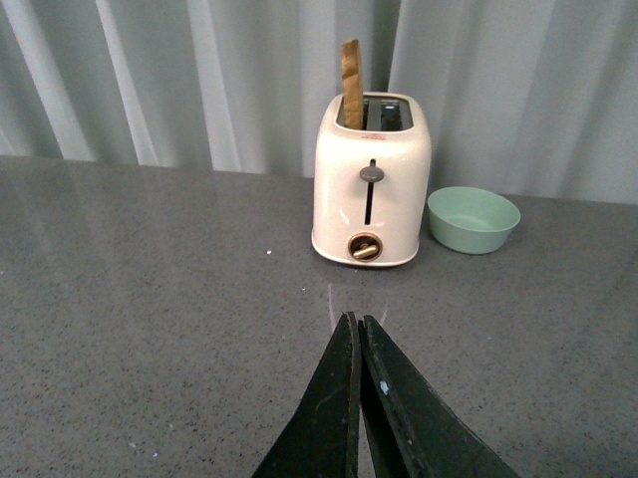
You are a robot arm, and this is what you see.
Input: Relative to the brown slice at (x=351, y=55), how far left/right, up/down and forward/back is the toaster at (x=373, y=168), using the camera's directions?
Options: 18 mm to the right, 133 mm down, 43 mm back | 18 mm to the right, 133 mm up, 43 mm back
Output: 18 mm to the right, 133 mm down, 43 mm back
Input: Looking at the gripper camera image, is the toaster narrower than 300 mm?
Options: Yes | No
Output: Yes
